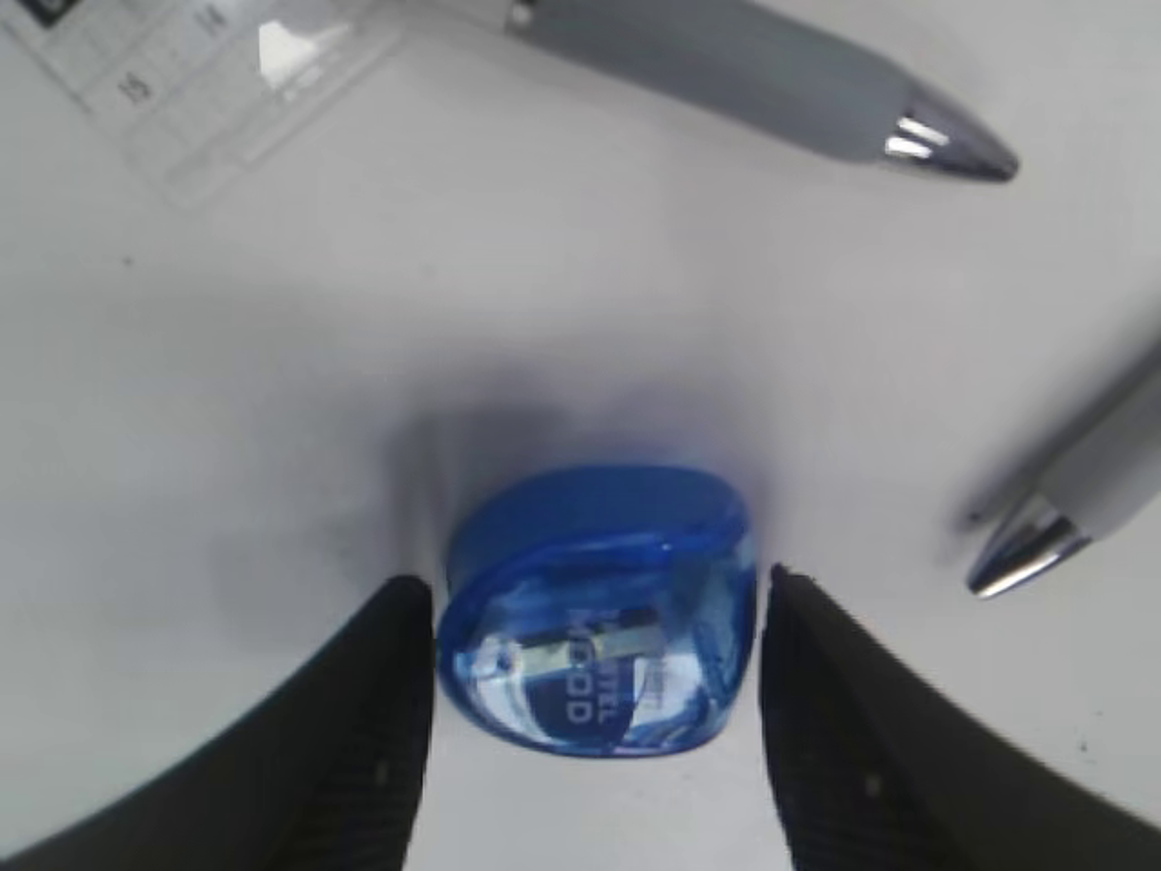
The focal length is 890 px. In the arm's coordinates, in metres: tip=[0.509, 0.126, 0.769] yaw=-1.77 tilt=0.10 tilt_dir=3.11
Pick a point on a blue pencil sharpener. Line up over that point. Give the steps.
Blue pencil sharpener: at (599, 621)
Where the gripper would land: (599, 639)
Gap right in the picture ~ 0.000 m
Gap up in the picture ~ 0.012 m
Picture right, in the arm's axes = (cos(yaw), sin(yaw)) = (cos(-1.77), sin(-1.77)) = (-0.198, -0.980)
Picture up, in the arm's axes = (-sin(yaw), cos(yaw)) = (0.980, -0.198)
Move = gap right * picture right + gap up * picture up = 0.000 * (-0.198, -0.980) + 0.012 * (0.980, -0.198) = (0.012, -0.002) m
Goal = tip + move = (0.509, 0.126) + (0.012, -0.002) = (0.521, 0.124) m
Length of the move = sqrt(0.012**2 + (-0.002)**2) = 0.012 m
Already lined up (within 0.02 m)? 0.012 < 0.02, so yes
